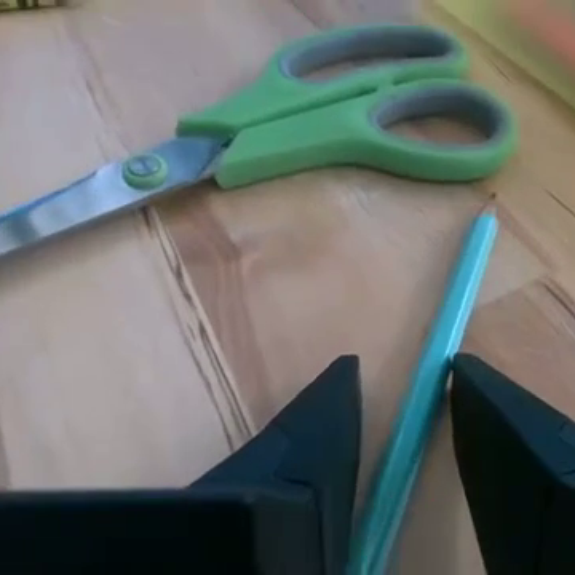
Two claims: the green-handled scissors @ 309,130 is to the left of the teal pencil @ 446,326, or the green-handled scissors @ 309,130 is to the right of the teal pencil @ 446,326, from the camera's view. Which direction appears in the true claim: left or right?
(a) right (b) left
(b) left
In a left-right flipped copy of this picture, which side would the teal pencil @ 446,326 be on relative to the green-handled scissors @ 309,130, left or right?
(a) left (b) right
(a) left
